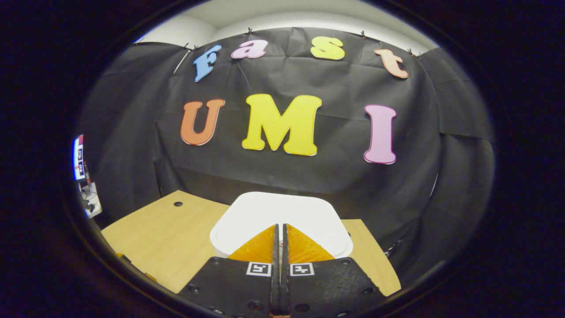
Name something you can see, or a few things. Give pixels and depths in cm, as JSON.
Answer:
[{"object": "white lid", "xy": [278, 212], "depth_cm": 26.4}]

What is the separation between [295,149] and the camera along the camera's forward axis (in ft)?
2.009

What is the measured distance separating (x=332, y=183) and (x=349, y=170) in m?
0.102

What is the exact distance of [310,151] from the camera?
603mm

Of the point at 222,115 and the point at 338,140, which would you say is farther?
the point at 222,115

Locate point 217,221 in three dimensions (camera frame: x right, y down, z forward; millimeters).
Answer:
(-316, 307, 564)

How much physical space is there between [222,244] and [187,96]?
0.963 metres

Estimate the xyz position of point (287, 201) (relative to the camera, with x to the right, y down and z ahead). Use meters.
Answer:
(0.007, 0.094, 0.302)

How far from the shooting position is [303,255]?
8.5 cm

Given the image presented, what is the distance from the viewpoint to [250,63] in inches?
22.36

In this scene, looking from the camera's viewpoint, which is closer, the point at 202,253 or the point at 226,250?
the point at 226,250

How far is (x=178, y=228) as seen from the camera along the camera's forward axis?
42.8cm

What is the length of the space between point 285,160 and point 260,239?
1.728ft

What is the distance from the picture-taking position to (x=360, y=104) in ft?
1.679

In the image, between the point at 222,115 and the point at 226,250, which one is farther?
the point at 222,115

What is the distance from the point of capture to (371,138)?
0.515 meters

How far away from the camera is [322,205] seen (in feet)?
0.930

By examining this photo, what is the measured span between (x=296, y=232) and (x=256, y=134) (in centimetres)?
56.9
